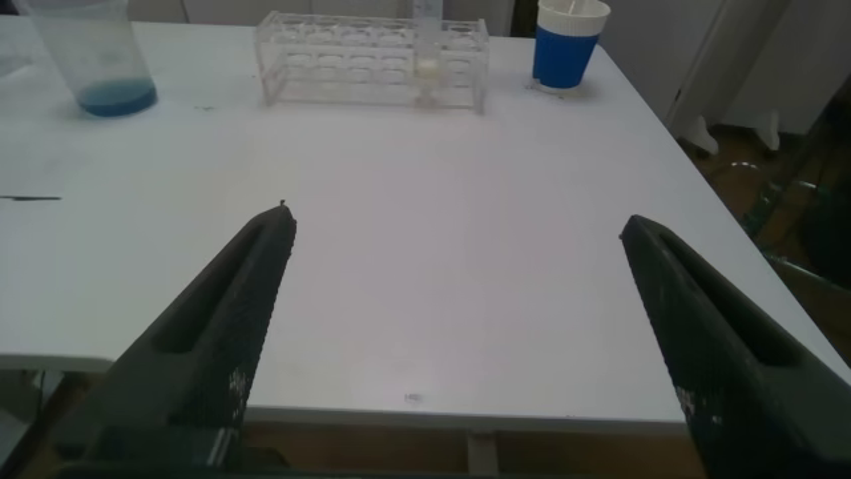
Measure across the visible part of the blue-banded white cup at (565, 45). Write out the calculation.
Real size ≈ 6.2 cm
Edges: (537, 43), (593, 48)
Size in the image = √((593 − 537)² + (48 − 43)²) = 56 px
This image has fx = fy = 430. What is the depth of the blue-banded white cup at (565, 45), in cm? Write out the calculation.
Depth = focal length × real size ÷ size in the image = 430 × 6.2 ÷ 56 = 47.6 cm
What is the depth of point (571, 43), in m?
0.466
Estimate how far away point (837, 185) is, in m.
1.265
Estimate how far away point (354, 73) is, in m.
0.470
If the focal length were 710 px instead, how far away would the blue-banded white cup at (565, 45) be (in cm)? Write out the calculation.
Depth = focal length × real size ÷ size in the image = 710 × 6.2 ÷ 56 = 78.6 cm
